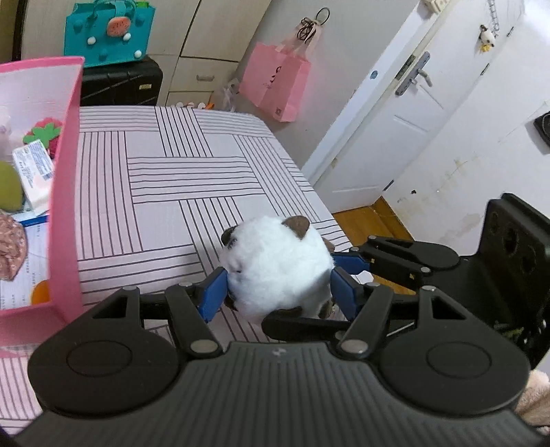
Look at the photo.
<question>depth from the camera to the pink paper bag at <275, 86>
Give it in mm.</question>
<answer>939 millimeters.</answer>
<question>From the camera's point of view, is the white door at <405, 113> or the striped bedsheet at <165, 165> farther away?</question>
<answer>The white door.</answer>
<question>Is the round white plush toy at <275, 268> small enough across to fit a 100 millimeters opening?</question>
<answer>Yes.</answer>
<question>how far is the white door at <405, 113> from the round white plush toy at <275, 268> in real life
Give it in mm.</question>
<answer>1138 millimeters.</answer>
